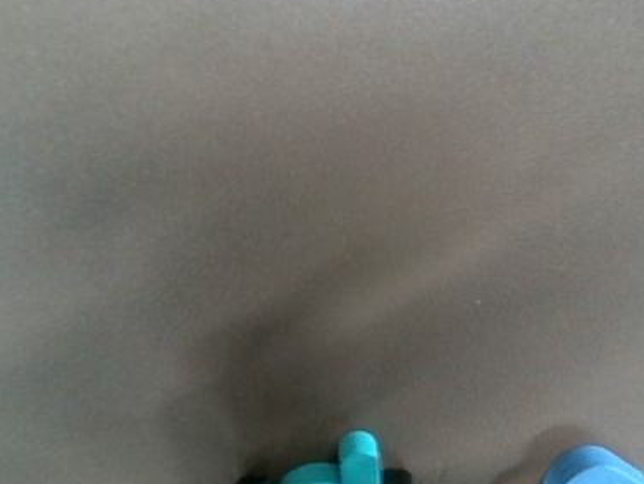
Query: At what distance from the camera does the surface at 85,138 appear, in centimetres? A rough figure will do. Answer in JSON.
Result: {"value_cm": 12}
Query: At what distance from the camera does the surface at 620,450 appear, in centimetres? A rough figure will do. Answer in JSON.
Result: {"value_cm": 15}
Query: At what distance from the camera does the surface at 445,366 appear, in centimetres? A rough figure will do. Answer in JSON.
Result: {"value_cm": 14}
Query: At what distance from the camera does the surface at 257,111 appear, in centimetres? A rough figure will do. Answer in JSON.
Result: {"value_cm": 12}
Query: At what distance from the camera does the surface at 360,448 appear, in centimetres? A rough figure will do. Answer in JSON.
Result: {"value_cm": 14}
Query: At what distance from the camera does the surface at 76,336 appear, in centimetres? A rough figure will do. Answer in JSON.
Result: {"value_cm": 14}
